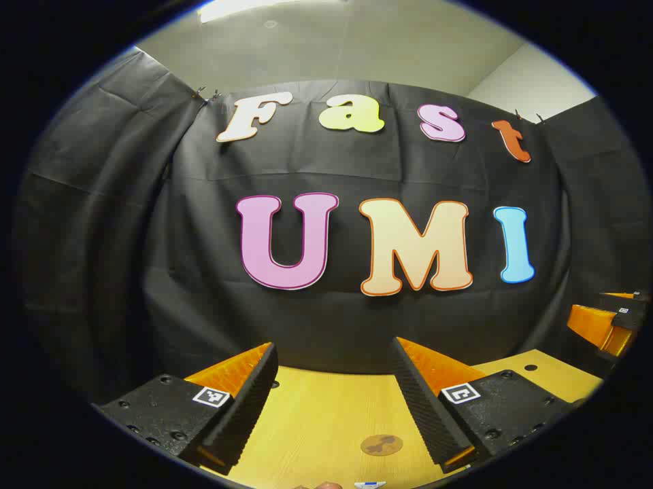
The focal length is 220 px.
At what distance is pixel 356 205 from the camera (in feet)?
1.973

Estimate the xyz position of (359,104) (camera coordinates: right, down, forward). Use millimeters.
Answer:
(123, -618, 676)

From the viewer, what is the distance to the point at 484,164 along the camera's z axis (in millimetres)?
581

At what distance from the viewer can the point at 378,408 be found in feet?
1.218

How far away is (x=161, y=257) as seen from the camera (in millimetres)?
583

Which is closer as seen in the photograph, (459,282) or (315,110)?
(459,282)

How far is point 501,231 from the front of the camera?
0.528 metres

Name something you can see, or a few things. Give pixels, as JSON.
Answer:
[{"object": "flat round brown coaster", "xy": [381, 445]}]

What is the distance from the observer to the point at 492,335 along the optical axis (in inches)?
19.63

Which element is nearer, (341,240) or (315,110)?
(341,240)

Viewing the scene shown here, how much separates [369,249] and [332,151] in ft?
1.211

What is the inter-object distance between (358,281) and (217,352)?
1.794 feet

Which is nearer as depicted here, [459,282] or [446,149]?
[459,282]

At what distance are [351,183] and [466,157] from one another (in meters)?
0.448

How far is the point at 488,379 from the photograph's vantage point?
0.057 m

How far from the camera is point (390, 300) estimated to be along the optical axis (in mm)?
569

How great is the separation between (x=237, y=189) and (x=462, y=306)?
80.9 centimetres

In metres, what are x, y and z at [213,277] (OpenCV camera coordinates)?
(-0.351, 0.114, 0.606)
